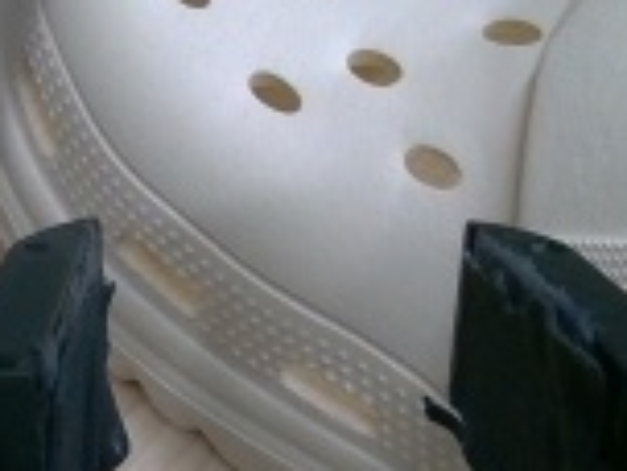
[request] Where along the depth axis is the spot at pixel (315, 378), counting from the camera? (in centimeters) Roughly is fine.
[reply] 15
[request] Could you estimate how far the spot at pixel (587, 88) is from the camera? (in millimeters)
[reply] 128
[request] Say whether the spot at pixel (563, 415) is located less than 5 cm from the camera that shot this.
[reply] No.
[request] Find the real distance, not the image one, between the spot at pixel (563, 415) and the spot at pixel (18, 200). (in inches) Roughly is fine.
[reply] 4
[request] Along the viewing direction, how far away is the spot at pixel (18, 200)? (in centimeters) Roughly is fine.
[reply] 16
